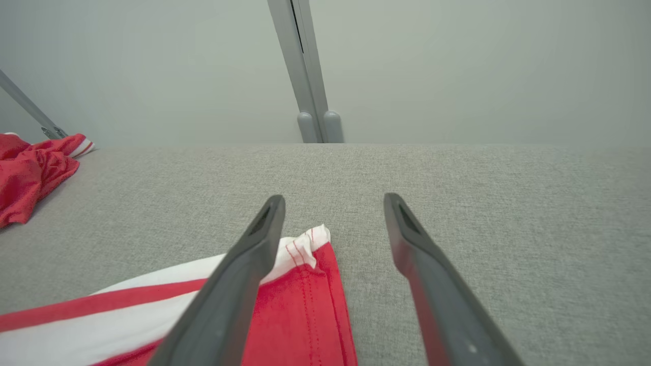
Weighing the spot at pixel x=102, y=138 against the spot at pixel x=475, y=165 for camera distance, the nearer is the spot at pixel x=475, y=165.
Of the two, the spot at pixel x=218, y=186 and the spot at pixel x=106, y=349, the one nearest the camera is the spot at pixel x=106, y=349.
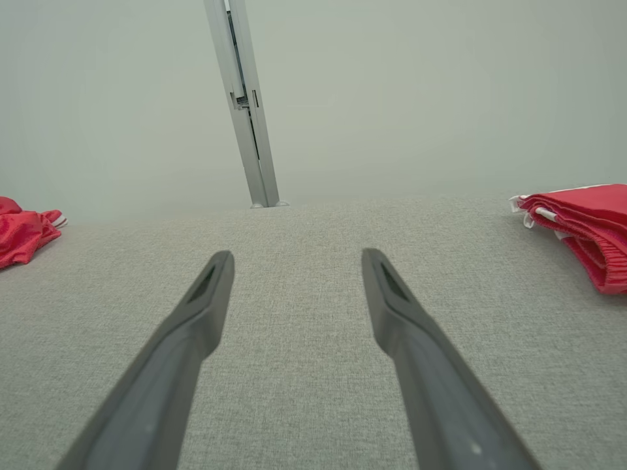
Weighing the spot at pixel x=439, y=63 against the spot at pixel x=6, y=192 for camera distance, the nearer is the spot at pixel x=439, y=63.
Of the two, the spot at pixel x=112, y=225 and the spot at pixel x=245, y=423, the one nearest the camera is the spot at pixel x=245, y=423.
